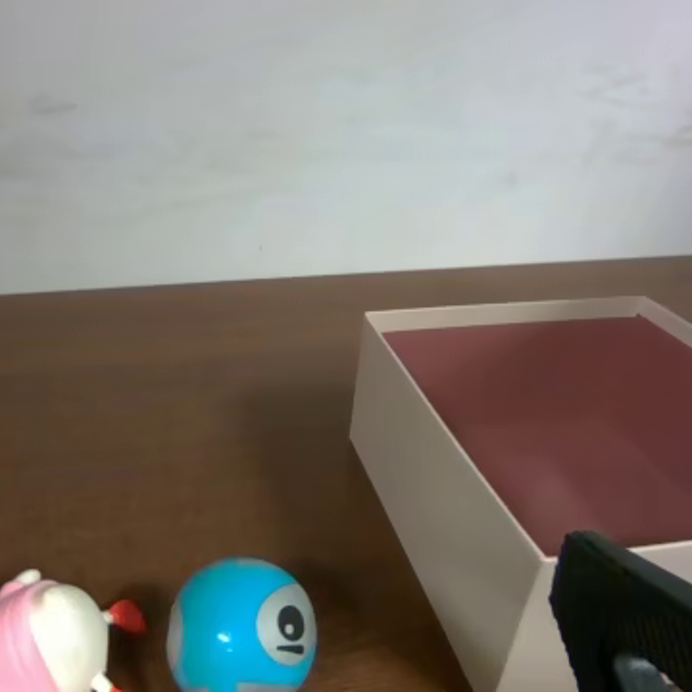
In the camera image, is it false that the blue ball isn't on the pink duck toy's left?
no

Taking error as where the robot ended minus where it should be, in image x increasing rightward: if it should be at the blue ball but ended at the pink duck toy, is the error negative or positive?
negative

